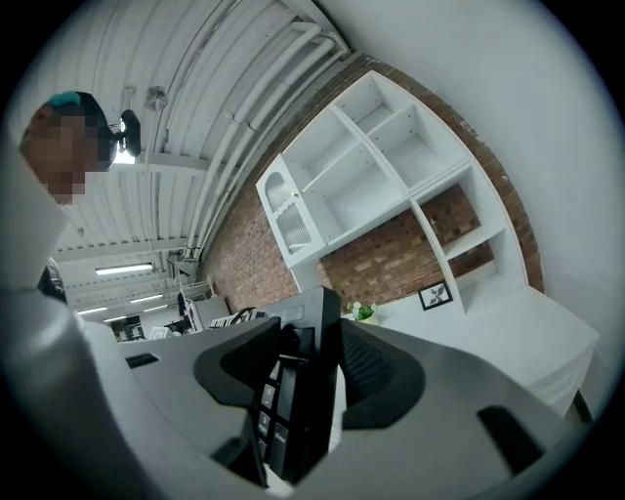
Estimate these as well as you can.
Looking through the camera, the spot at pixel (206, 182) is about 1.43 m away.
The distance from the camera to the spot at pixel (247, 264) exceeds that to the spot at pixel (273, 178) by 0.88 m.
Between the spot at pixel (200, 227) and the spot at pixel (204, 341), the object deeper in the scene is the spot at pixel (200, 227).
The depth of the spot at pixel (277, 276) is 1.41 m.
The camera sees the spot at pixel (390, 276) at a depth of 0.82 m.
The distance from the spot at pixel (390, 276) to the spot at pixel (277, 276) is 1.00 m.
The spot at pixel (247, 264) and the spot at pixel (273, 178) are 1.23 m apart.
